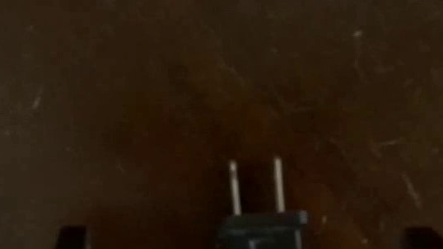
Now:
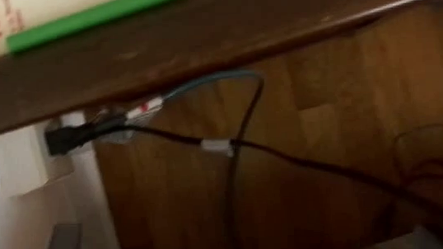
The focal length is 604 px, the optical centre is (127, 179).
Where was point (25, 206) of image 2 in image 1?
out of view
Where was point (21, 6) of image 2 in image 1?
out of view
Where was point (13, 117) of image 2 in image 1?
out of view
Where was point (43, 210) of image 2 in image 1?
out of view
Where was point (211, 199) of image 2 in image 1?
out of view
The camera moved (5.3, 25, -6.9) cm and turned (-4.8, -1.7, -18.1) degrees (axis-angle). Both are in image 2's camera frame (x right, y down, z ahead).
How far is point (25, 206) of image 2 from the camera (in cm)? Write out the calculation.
In image 1: out of view, so can't triangulate
Depth by eye ≈ 59.5 cm
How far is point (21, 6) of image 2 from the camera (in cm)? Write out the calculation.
In image 1: out of view, so can't triangulate
Depth by eye ≈ 26.2 cm
